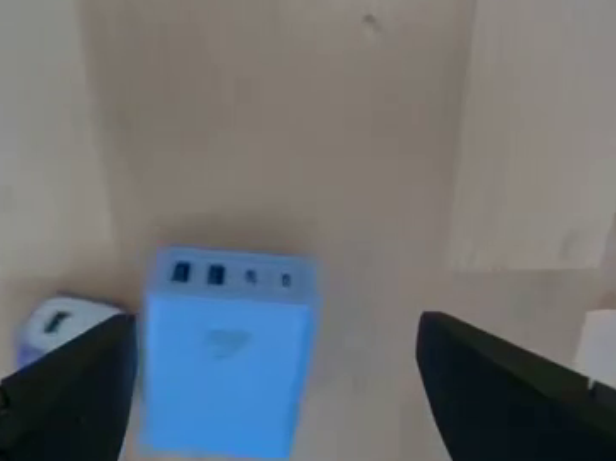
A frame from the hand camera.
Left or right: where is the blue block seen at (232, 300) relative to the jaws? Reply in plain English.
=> Left!
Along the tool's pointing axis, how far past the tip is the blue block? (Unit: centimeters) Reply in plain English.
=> Still 2.6 centimeters.
